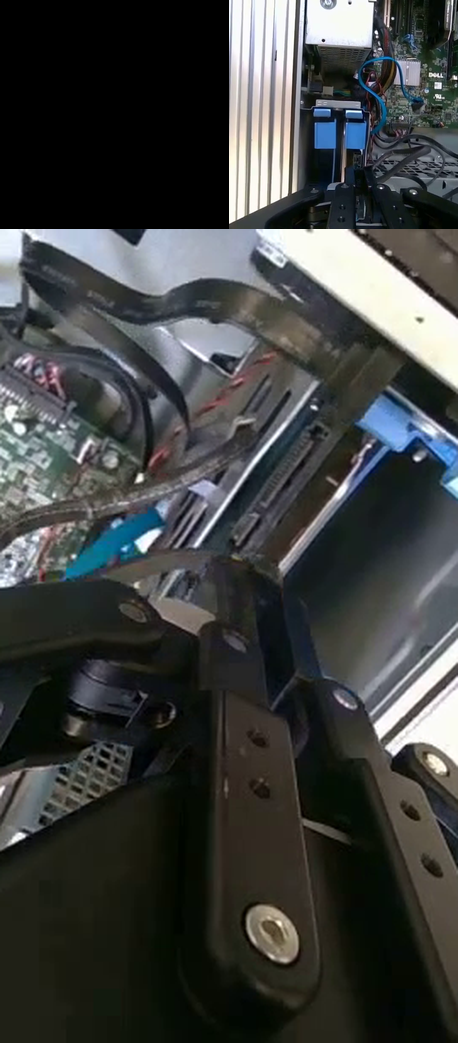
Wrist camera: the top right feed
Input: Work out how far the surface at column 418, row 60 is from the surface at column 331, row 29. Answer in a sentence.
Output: It's about 20.4 cm.
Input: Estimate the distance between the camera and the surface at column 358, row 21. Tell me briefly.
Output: 17.6 cm, roughly.
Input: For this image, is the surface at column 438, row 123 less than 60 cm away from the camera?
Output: Yep
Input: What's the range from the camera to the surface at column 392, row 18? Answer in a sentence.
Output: It's roughly 31.2 cm from the lens.
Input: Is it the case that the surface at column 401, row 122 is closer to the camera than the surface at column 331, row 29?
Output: Nope
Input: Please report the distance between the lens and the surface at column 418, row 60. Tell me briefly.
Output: 32.3 cm, roughly.
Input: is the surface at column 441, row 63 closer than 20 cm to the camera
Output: Nope
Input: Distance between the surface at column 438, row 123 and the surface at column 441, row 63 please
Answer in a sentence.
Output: My estimate is 10.5 cm.
